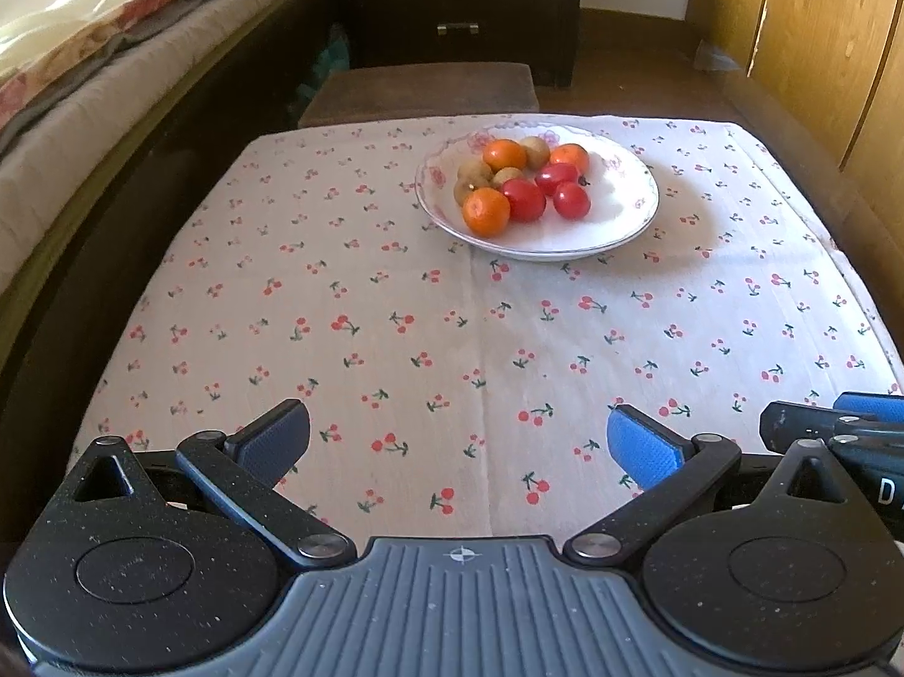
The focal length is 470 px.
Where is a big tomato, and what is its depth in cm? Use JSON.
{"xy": [524, 200], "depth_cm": 32.5}
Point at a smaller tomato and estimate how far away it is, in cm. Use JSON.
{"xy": [571, 200], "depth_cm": 32.5}
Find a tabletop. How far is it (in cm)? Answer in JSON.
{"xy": [464, 354], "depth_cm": 27.3}
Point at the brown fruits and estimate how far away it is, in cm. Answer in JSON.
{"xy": [474, 171], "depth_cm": 35.3}
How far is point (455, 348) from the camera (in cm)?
27.6
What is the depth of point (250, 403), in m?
0.248
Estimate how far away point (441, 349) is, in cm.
27.5
